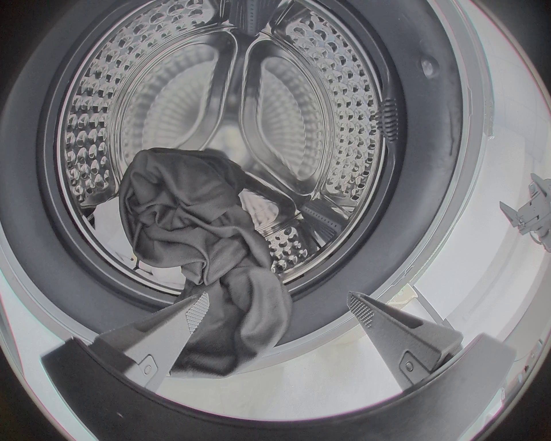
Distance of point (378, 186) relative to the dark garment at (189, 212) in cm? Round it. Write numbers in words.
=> twenty-one centimetres
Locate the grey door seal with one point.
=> (356, 253)
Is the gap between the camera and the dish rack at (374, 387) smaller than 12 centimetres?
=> no dish rack in this image
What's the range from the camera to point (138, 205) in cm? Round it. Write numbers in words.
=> fourteen centimetres
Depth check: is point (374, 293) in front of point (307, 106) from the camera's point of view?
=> yes
